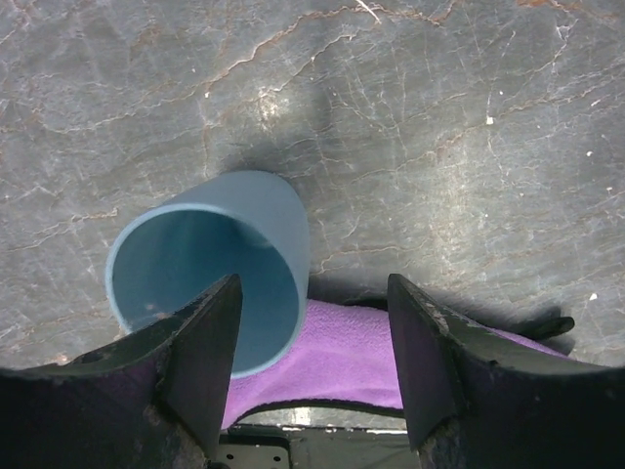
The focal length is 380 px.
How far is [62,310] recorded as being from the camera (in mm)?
284

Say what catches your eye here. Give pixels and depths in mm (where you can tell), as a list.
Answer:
- dusty-blue handleless cup (209, 279)
- purple cloth (352, 353): 231 mm

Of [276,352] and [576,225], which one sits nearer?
[276,352]

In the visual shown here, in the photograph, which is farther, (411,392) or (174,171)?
(174,171)

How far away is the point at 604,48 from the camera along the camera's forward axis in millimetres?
194

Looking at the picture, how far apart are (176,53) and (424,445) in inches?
8.59

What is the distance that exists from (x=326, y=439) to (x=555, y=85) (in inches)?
11.71

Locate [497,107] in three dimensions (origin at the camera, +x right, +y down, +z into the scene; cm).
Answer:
(9.8, -6.9, 20.8)

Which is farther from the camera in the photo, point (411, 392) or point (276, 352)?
point (276, 352)

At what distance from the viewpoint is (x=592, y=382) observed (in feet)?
0.135

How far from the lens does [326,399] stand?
0.290 m

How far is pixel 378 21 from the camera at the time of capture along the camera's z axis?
0.644 ft

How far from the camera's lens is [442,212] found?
233mm

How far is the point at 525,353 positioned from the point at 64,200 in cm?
27.5

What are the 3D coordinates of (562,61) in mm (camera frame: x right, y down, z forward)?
(127, -90, 197)

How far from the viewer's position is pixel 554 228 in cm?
23.1

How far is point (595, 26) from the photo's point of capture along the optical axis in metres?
0.190

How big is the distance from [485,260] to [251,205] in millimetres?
166
